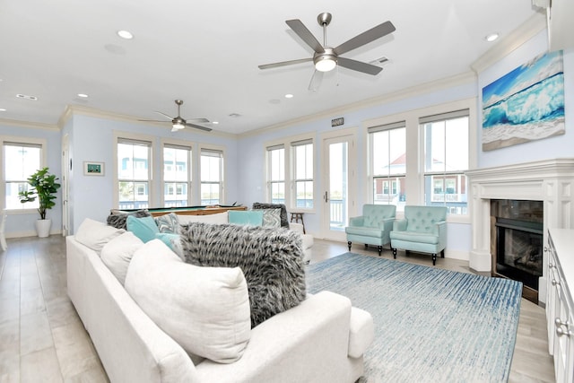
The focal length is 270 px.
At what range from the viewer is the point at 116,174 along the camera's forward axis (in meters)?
5.88

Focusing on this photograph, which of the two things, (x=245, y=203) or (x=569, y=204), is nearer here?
(x=569, y=204)

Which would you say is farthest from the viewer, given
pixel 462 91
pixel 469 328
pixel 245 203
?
pixel 245 203

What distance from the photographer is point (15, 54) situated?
131 inches

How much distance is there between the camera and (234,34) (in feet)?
9.78

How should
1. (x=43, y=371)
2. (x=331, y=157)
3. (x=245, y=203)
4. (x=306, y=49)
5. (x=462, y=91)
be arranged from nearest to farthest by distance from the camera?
(x=43, y=371) → (x=306, y=49) → (x=462, y=91) → (x=331, y=157) → (x=245, y=203)

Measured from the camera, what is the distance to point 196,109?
18.7 ft

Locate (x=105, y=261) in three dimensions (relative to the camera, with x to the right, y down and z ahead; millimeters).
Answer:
(-1117, 430, 1643)

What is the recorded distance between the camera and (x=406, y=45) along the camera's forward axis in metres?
3.23

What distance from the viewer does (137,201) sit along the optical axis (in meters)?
6.32

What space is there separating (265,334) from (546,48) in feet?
12.5

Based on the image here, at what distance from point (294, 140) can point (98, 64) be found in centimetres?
411

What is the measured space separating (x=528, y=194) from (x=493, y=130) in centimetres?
110

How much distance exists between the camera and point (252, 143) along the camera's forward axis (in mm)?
7812

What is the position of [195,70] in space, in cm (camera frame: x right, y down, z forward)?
(-131, -175, 385)

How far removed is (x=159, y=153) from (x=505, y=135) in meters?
6.70

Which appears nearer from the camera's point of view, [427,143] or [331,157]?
[427,143]

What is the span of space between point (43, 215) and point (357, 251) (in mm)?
7177

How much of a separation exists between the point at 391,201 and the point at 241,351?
4.65m

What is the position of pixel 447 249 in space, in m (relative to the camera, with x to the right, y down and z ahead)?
(2.59, 0.94, 4.30)

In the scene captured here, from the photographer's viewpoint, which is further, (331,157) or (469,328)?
(331,157)

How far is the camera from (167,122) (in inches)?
203

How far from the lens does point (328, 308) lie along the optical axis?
1.24m
